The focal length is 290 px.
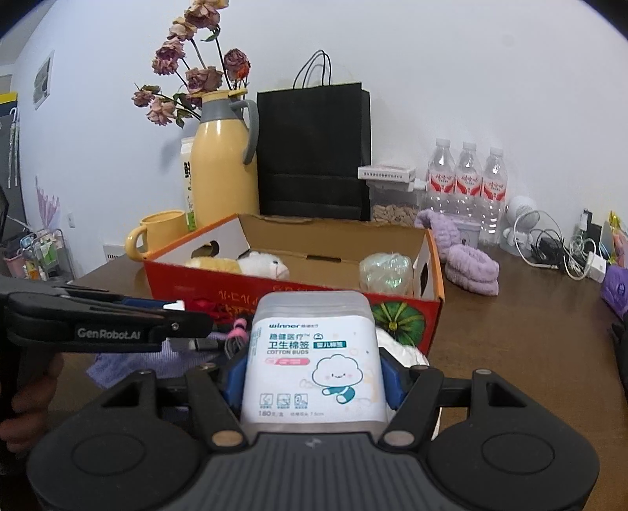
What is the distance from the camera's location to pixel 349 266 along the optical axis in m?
0.462

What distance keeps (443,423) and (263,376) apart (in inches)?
6.40

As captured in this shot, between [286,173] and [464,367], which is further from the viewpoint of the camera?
[286,173]

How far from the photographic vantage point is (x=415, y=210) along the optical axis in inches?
21.33

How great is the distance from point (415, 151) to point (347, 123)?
0.186 meters

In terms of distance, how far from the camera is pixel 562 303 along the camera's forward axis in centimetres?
34.4

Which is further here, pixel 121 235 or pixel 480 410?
pixel 121 235

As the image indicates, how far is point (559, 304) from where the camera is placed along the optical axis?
34.2cm

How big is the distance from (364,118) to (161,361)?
56.0 cm

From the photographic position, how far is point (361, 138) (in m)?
0.521

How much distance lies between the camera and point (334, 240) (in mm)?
472

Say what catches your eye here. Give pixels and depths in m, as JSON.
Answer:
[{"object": "translucent cotton-bud box", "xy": [312, 354], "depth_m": 0.116}]

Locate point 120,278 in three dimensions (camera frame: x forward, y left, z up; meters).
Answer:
(0.440, 0.347, 0.010)

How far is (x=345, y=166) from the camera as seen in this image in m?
0.563

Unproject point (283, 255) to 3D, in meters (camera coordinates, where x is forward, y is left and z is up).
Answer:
(0.504, 0.053, 0.049)

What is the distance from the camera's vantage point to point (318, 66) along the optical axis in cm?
57.6

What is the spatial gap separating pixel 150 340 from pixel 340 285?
30.2 centimetres

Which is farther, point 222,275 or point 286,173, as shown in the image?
point 286,173
